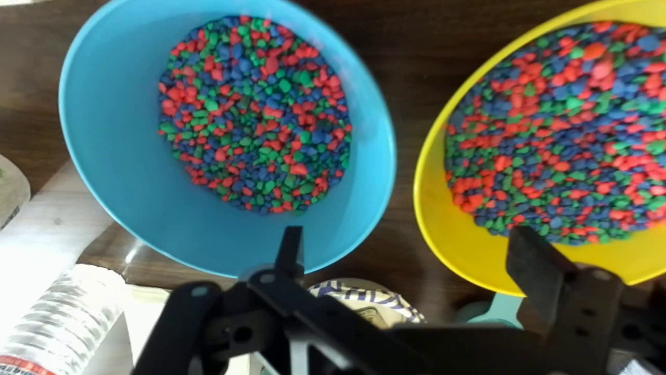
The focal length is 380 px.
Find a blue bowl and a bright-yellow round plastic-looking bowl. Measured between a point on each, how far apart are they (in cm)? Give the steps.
Blue bowl: pixel (216, 237), depth ≈ 26.0 cm
Bright-yellow round plastic-looking bowl: pixel (470, 250), depth ≈ 24.7 cm
Gap across the image ≈ 16.9 cm
Depth gap = 26.0 − 24.7 = 1.3 cm
Distance = √(gap across the image² + depth gap²) = √(16.9² + 1.3²) = 16.9 cm
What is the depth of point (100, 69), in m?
0.193
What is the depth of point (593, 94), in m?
0.201
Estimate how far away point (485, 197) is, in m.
0.249
